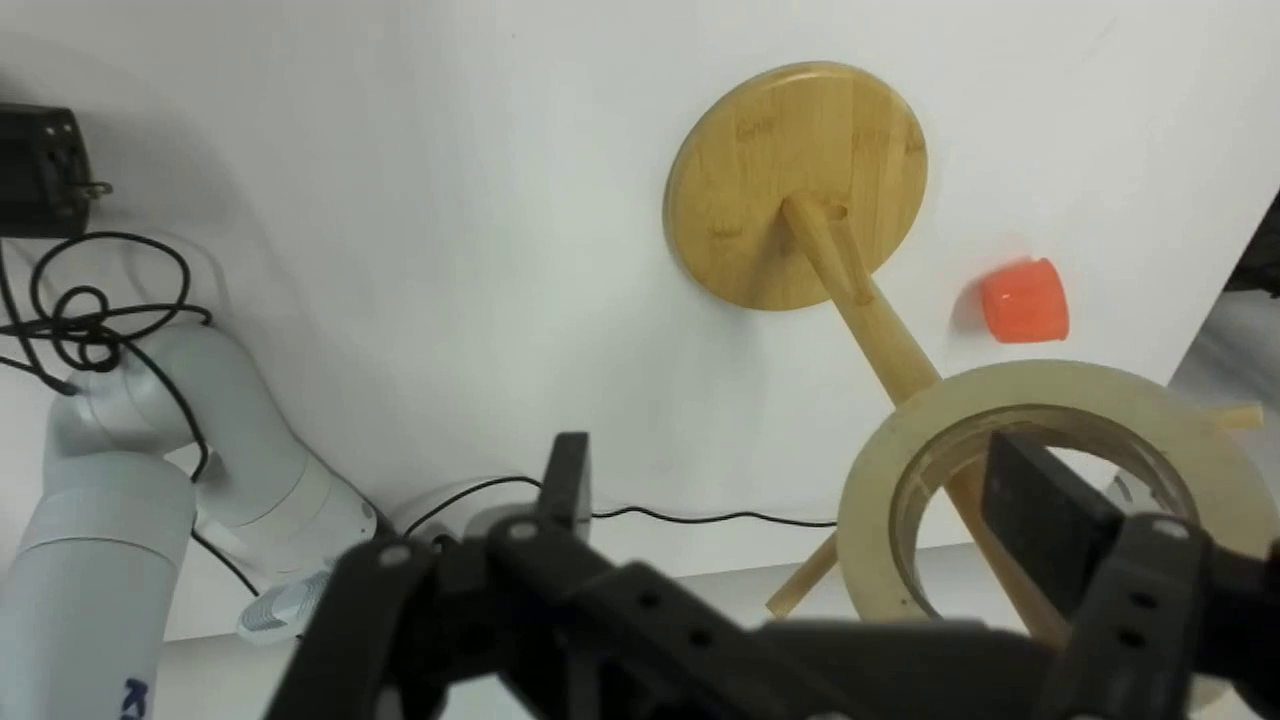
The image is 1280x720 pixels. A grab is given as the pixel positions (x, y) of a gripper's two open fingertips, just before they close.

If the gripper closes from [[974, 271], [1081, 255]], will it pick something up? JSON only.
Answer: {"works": false, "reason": "slips"}

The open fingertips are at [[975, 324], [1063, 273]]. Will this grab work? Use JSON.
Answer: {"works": true}

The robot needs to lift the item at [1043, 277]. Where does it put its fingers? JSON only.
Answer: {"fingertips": [[971, 335], [1069, 263]]}

